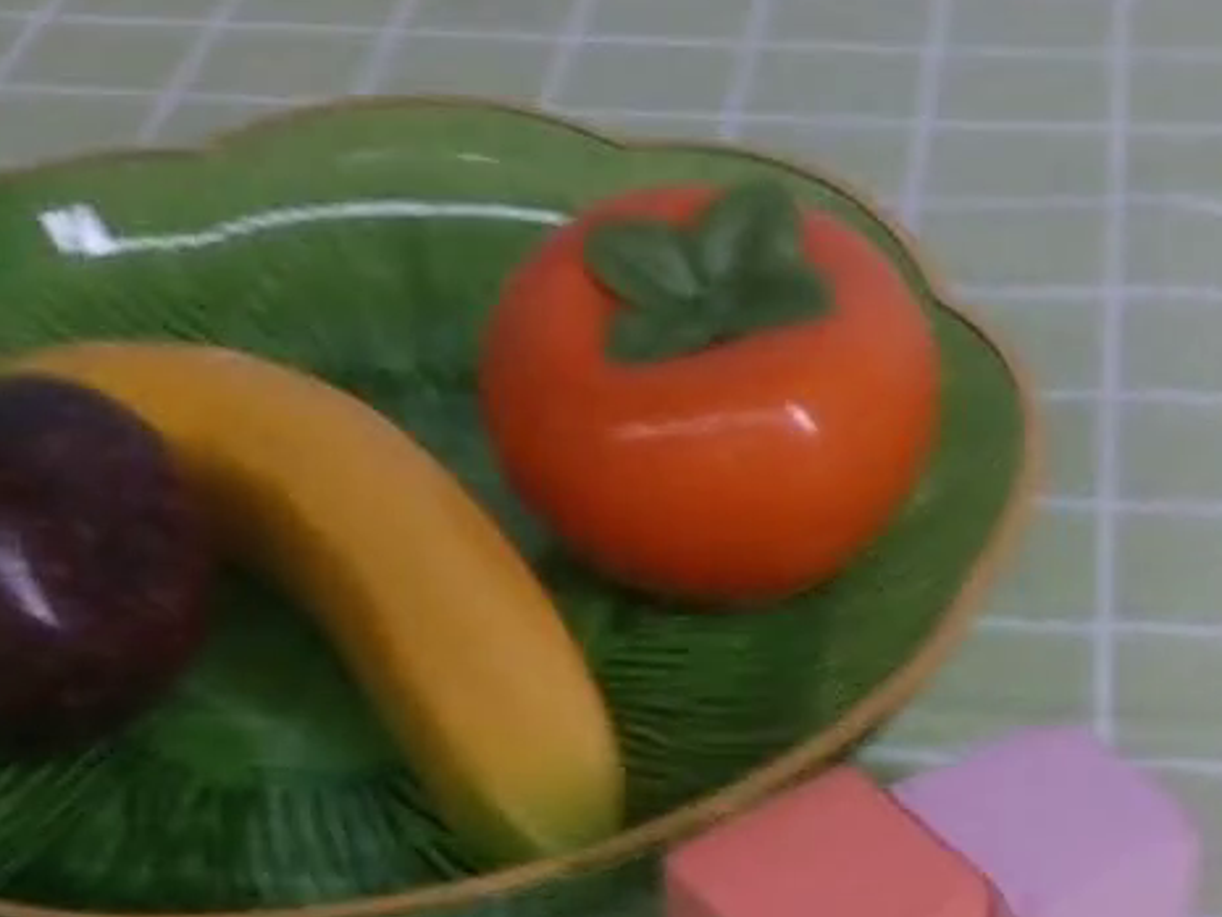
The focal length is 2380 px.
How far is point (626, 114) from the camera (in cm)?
58.3
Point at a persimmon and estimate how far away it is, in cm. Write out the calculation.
Position in the image: (702, 361)
Edges: (557, 232), (867, 542)
Apparent span = √((867 - 557)² + (542 - 232)²) = 438 px
Physical span ≈ 7.7 cm
Distance from the camera = focal length × physical span / apparent span = 2380 × 7.7 / 438 = 41.8 cm
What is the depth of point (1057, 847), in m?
0.345
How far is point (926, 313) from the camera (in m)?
0.456
